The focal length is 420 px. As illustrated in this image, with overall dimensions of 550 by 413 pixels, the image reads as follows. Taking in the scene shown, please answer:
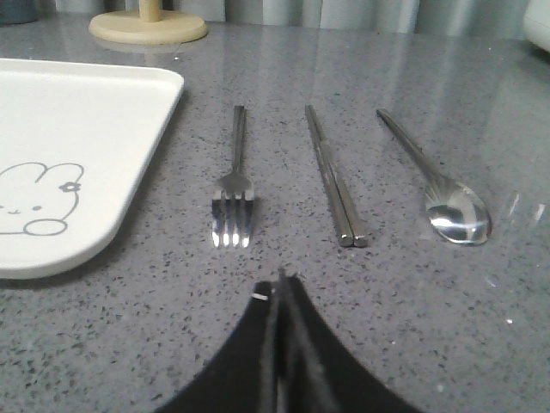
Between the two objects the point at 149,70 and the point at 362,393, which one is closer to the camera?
the point at 362,393

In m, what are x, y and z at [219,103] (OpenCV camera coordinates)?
(-0.047, -0.082, 0.373)

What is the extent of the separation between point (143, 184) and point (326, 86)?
240mm

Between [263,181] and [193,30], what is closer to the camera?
[263,181]

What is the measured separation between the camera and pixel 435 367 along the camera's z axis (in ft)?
0.537

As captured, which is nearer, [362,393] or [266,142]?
[362,393]

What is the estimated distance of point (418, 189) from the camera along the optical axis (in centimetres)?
27.3

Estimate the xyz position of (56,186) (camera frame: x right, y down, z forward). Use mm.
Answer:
(-126, -6, 248)

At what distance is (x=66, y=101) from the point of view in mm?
349

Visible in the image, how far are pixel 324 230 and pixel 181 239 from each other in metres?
0.076

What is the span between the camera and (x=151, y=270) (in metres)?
0.197

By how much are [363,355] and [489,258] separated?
0.098 meters

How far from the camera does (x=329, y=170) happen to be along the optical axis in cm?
27.5

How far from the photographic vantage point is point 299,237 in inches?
8.86

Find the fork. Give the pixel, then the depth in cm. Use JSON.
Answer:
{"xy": [234, 184], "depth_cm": 23.9}

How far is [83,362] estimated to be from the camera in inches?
6.17

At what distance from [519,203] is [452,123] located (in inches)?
4.72

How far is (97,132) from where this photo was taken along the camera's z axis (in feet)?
1.010
